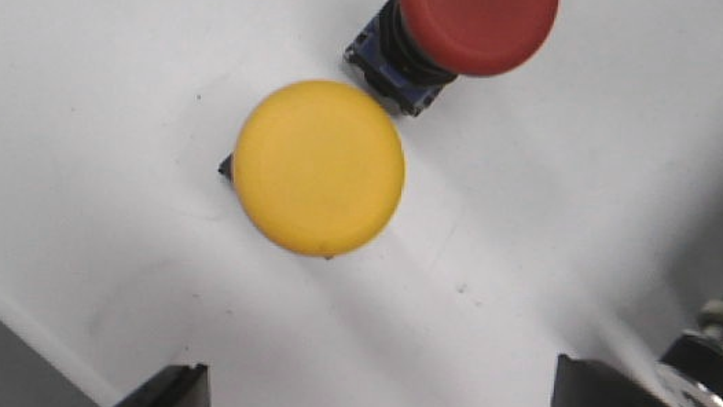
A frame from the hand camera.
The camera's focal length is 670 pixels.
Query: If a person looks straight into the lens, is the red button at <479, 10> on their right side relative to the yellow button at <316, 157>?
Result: No
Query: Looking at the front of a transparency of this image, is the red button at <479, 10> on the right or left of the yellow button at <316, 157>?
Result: Right
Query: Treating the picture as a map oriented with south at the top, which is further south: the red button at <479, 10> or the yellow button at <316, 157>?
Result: The red button
